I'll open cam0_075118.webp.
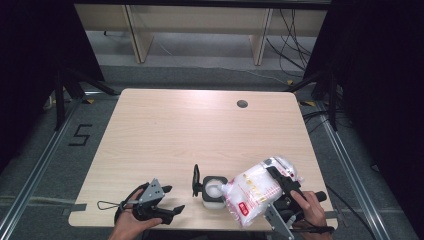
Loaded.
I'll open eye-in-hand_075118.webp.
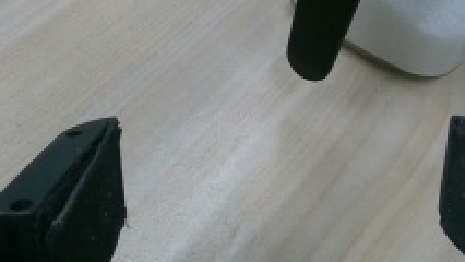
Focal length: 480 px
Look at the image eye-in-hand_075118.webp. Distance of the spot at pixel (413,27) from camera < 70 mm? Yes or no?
no
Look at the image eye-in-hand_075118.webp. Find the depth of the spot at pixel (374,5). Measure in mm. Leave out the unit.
152
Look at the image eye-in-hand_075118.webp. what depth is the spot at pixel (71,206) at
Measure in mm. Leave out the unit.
72
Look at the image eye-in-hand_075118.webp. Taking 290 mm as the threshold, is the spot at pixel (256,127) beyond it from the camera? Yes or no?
no
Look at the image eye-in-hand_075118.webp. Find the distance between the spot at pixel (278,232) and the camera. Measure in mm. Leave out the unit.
140
